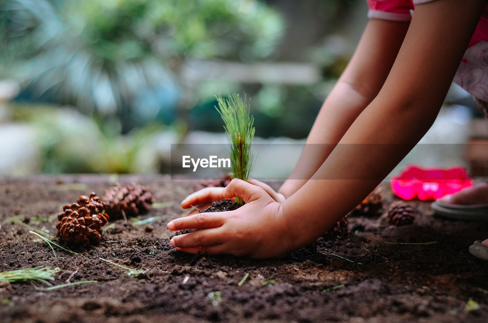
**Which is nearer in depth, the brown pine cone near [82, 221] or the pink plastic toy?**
The brown pine cone is in front.

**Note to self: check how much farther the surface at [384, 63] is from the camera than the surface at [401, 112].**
The surface at [384, 63] is 5.8 in farther back.

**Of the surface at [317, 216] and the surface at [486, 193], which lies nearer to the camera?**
The surface at [317, 216] is closer to the camera.

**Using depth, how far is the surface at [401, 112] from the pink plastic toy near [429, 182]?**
Straight line: 13.1 in.

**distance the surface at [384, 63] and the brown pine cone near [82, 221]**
My estimate is 16.1 in.

